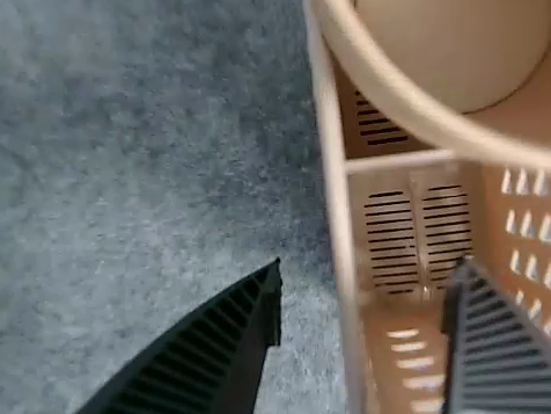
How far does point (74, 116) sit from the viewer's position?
24.9cm

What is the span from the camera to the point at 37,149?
251 mm

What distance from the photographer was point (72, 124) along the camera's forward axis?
24.9 cm

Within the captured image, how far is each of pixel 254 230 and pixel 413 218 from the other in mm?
73

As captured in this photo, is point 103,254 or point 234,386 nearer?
point 234,386

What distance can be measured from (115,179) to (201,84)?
2.36 inches

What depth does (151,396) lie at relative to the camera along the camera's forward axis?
90 millimetres

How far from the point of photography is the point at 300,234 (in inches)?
9.47

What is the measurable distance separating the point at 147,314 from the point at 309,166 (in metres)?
0.102

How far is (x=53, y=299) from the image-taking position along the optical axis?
0.251 meters

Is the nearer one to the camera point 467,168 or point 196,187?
point 467,168

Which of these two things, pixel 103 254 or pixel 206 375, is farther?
pixel 103 254

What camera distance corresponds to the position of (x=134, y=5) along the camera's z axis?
0.807ft

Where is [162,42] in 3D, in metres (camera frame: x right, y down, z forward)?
(-0.052, -0.076, 0.245)

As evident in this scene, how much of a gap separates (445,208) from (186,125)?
123 mm

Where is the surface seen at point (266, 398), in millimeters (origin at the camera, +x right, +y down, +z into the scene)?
(-4, 89, 245)

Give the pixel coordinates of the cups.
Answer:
(472,15)

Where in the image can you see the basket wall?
(338, 234)

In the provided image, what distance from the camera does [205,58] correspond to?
243 millimetres
